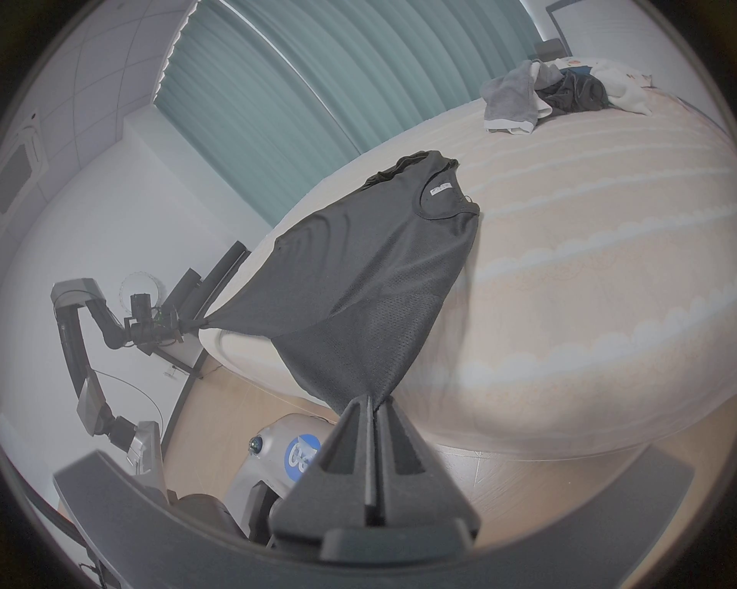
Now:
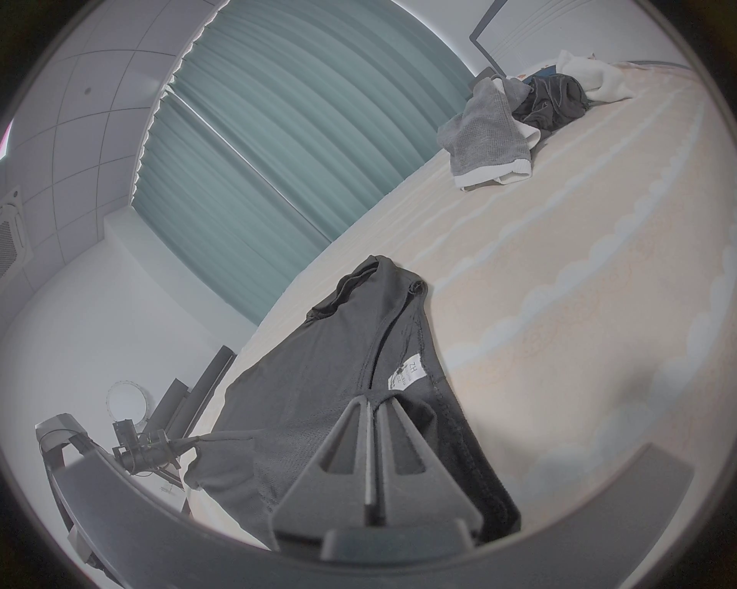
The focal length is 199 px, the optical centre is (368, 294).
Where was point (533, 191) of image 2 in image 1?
[524, 141]
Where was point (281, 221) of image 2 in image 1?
[315, 126]
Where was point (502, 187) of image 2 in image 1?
[510, 135]
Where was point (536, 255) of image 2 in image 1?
[505, 165]
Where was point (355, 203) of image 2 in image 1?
[393, 121]
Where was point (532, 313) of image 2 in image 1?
[492, 181]
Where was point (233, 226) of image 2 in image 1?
[264, 125]
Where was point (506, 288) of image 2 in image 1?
[485, 174]
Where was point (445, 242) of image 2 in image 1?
[464, 156]
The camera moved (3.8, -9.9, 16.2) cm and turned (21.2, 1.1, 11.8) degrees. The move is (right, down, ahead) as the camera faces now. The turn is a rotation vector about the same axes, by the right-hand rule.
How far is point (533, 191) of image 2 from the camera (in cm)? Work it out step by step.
Match in image 1: (524, 141)
Lens distortion: too large to triangulate
Depth ≈ 15.4 cm
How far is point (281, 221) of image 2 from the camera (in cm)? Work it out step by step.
Match in image 1: (315, 126)
Lens distortion: too large to triangulate
Depth ≈ 156.8 cm
